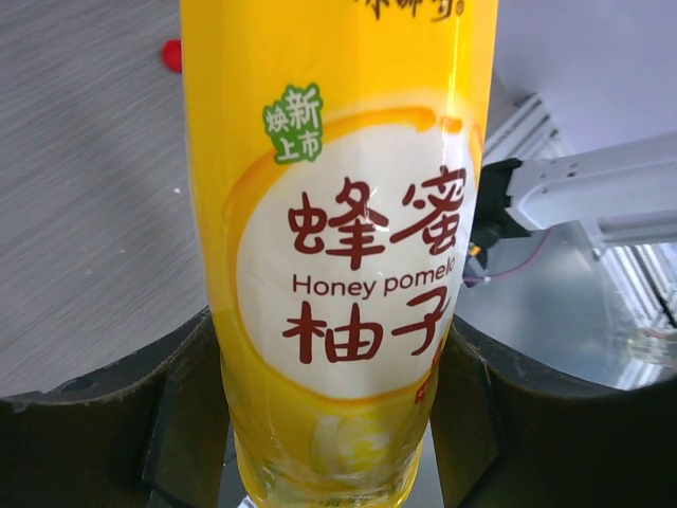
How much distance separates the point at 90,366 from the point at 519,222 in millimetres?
444

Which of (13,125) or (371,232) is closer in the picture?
(371,232)

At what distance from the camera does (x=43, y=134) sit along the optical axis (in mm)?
376

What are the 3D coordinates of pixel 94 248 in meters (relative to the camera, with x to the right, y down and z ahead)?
(-0.231, -0.008, 0.388)

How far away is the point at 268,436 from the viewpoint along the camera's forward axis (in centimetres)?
9.7

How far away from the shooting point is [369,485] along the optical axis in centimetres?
10.8

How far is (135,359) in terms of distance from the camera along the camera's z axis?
0.090 m

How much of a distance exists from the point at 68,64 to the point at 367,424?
1.486 feet

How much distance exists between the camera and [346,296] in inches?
2.98

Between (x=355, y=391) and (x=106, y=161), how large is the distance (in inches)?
15.93

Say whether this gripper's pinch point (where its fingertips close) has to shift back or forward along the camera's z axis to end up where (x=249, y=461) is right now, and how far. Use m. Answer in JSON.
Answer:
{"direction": "back", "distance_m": 0.037}

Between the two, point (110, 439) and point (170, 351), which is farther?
point (170, 351)

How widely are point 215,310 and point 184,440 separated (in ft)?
0.098

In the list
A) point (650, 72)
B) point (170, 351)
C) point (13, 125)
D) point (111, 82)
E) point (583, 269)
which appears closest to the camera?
point (170, 351)

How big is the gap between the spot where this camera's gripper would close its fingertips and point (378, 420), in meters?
0.061

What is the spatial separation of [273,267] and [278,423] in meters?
0.040

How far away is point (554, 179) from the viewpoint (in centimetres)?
39.8

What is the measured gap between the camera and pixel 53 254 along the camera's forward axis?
37.3 cm

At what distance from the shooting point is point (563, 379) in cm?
7.8

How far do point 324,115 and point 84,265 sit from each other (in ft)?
1.307

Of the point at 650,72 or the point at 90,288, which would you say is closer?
the point at 90,288

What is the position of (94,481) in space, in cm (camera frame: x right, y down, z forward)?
(-3.6, 3.3, 6.1)

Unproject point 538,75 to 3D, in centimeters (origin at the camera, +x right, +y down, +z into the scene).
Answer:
(32.8, -29.7, 67.6)

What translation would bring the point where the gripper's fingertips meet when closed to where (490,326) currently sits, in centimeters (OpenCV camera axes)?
(22.6, 8.6, 46.4)

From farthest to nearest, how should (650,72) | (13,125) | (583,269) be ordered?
(583,269) → (650,72) → (13,125)

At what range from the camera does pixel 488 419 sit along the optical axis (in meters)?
0.081

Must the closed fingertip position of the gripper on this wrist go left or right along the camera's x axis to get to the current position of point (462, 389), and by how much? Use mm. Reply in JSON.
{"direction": "right", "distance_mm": 32}
